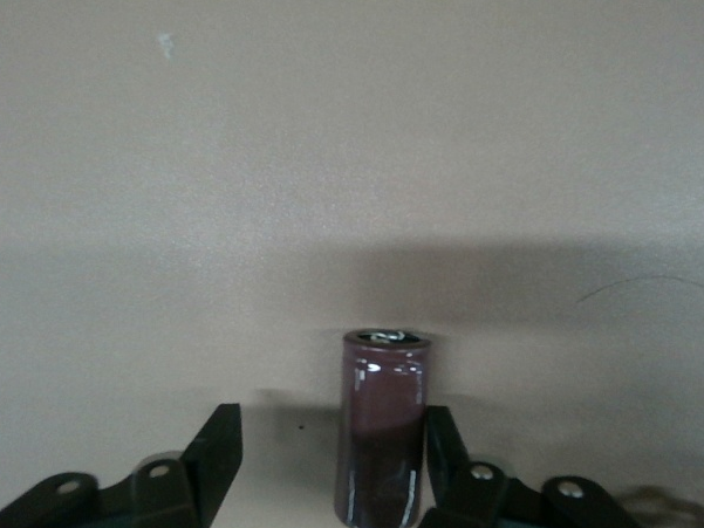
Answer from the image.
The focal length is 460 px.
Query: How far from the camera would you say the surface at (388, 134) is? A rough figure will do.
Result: 16 centimetres.
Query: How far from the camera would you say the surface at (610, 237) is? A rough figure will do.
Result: 16 centimetres.
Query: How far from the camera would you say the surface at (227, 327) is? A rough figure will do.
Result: 17 centimetres.
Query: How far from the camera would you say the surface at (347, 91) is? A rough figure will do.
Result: 17 centimetres.
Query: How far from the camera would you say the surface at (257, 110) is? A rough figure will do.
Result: 17 centimetres.
